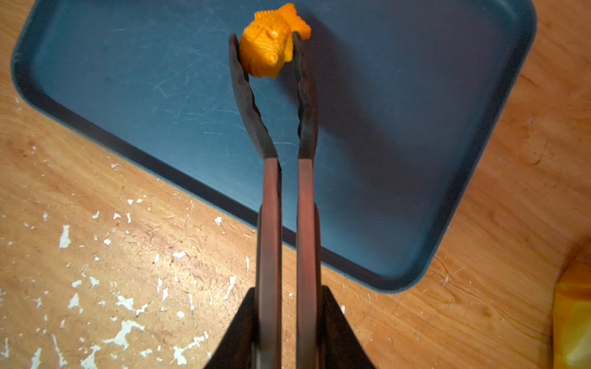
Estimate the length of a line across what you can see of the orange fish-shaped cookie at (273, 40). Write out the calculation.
Physical size ≈ 3.4 cm
Edge pixels: (251, 23), (293, 56)
Size in pixels = √((293 − 251)² + (56 − 23)²) = 53 px
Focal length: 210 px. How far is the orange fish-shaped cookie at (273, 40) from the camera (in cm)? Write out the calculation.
Distance = focal length × physical size / size in pixels = 210 × 3.4 / 53 = 13.5 cm
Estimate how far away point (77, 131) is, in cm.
17.0
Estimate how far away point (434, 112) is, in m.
0.18
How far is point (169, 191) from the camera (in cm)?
18.6
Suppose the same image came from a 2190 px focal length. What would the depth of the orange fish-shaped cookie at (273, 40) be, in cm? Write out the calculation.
Distance = focal length × physical size / size in pixels = 2190 × 3.4 / 53 = 140.5 cm
